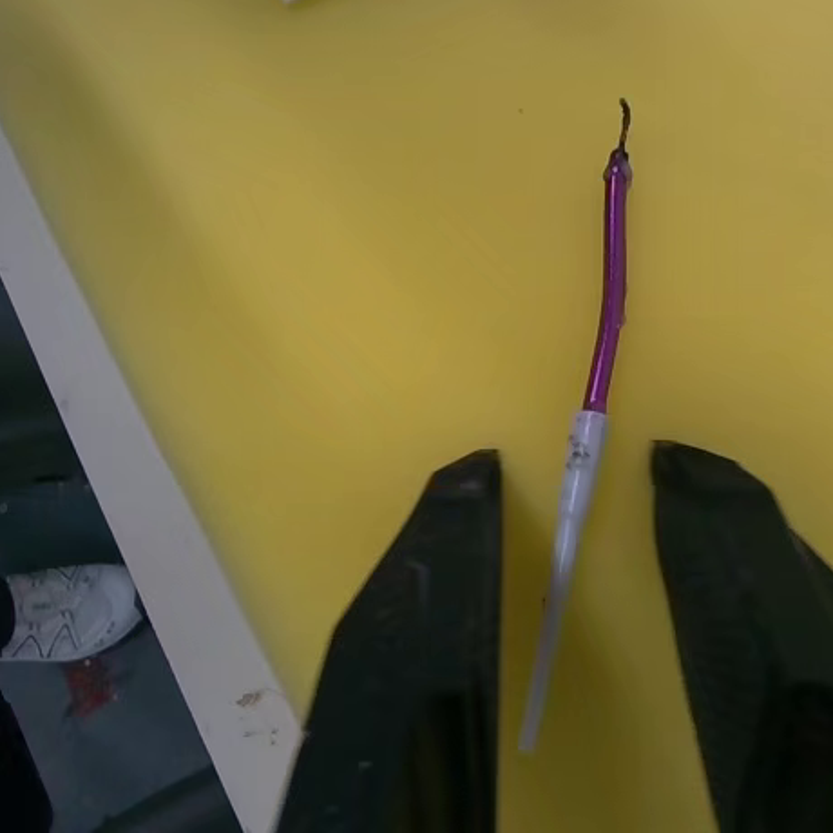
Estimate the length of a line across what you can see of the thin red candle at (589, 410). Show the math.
Actual size ≈ 8.8 cm
Edges: (544, 712), (628, 151)
Apparent size = √((628 − 544)² + (712 − 151)²) = 567 px
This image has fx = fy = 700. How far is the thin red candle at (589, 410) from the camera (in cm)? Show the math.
Distance from the camera = focal length × actual size / apparent size = 700 × 8.8 / 567 = 10.9 cm
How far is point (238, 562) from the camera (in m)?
0.111
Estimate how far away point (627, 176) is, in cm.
11.7
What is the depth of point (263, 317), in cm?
12.3
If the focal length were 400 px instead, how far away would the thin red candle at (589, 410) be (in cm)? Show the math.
Distance from the camera = focal length × actual size / apparent size = 400 × 8.8 / 567 = 6.2 cm
